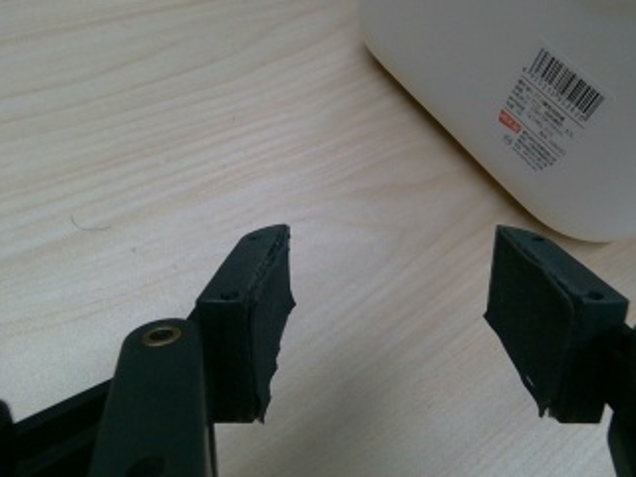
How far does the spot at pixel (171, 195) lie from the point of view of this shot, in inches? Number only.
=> 6.5
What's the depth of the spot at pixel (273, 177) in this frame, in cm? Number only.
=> 17.3
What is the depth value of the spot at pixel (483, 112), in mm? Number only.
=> 154
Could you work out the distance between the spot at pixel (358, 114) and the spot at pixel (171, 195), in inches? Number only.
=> 3.5
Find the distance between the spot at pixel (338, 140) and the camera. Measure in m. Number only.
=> 0.186
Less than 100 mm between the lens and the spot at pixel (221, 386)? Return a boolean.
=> true
